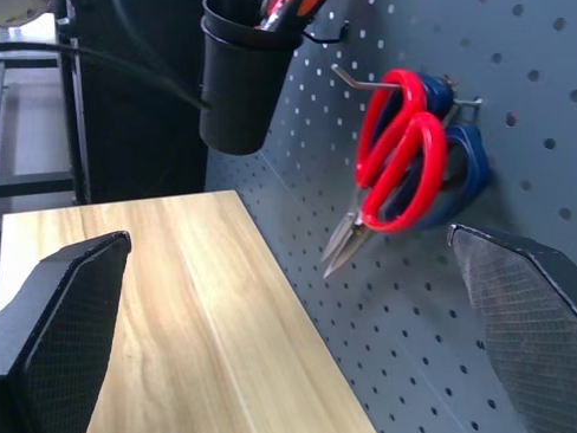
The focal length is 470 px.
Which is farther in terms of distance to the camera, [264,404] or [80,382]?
[264,404]

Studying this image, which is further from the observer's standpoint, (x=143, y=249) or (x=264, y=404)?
(x=143, y=249)

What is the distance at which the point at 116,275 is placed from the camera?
0.312 ft

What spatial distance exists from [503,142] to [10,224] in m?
0.505

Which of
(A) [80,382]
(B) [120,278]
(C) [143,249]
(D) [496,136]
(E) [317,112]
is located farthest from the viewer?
(C) [143,249]

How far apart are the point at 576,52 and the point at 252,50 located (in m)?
0.198

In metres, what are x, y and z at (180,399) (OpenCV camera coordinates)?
(-0.089, 0.150, 0.380)

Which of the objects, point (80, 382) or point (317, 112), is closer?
point (80, 382)

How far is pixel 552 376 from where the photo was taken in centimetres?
7.6

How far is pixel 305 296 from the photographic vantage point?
48.4 centimetres

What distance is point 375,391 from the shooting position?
1.276ft

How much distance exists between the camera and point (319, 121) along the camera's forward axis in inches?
15.89

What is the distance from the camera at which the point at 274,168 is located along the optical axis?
51.6cm

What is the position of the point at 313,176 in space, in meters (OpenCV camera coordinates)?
(0.023, -0.037, 0.432)

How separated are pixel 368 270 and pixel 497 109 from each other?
16.5 cm

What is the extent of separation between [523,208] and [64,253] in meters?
0.221

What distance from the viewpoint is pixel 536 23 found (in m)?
0.219

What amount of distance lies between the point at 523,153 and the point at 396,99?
6.9 cm

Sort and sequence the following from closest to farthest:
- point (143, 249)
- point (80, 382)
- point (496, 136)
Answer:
point (80, 382) < point (496, 136) < point (143, 249)

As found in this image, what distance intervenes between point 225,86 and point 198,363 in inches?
9.41

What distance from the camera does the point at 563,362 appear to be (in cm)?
7.4

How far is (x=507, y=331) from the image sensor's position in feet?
0.291

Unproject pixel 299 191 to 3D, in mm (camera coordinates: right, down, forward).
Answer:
(10, -25, 464)
